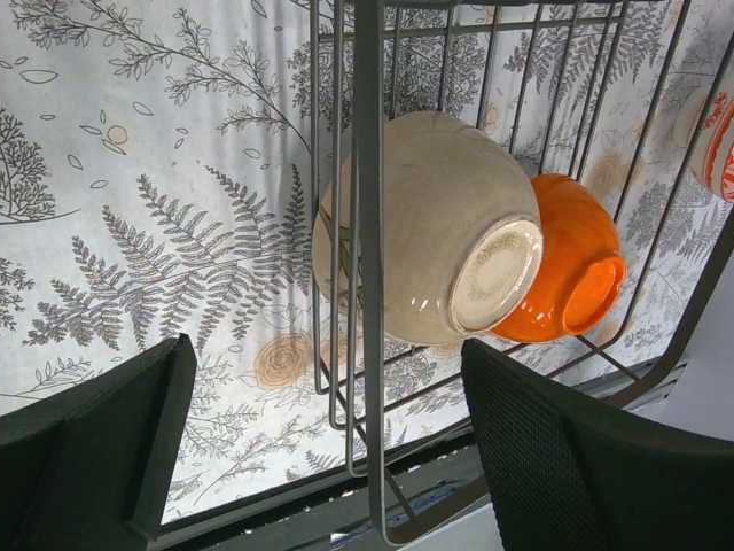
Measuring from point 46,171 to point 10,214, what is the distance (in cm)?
2.1

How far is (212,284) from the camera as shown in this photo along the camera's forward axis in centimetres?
24.4

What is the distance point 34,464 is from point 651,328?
69.8 cm

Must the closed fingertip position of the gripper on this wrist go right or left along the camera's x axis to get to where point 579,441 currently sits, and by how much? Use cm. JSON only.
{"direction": "right", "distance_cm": 4.6}

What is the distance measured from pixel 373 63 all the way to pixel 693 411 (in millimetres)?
877

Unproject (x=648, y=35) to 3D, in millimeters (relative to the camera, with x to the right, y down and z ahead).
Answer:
(195, -167, 355)

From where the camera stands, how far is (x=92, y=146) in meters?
0.185

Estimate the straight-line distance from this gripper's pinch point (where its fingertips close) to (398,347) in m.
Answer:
0.212

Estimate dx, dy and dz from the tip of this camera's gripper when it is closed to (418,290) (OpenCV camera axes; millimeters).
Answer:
(34, -14, 60)

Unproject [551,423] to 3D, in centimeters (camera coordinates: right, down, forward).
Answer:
(3.2, 2.6, 8.9)

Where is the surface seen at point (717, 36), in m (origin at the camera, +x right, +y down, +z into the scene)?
(0.275, -0.188, 0.408)

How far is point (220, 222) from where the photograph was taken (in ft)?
0.760

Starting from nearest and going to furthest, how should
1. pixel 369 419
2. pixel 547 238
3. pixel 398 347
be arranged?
pixel 369 419 → pixel 547 238 → pixel 398 347

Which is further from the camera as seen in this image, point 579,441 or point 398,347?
point 398,347

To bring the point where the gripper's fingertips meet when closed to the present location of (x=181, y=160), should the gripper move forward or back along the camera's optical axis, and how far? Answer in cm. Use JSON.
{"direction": "forward", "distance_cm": 5.9}

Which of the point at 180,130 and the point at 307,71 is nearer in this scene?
the point at 180,130

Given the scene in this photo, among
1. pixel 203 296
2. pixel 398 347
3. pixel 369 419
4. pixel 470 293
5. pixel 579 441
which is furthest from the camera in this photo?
pixel 398 347

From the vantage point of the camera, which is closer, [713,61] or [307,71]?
[307,71]

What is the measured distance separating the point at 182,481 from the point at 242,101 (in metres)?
0.227

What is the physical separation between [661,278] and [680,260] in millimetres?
36

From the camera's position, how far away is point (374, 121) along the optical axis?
12.9cm

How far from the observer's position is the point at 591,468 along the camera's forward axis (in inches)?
2.98

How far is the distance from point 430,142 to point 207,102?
96 mm

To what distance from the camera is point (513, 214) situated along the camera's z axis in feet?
0.703

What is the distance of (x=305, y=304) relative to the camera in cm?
28.6

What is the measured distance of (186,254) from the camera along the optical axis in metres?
0.228

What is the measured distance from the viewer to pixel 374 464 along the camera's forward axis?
198mm
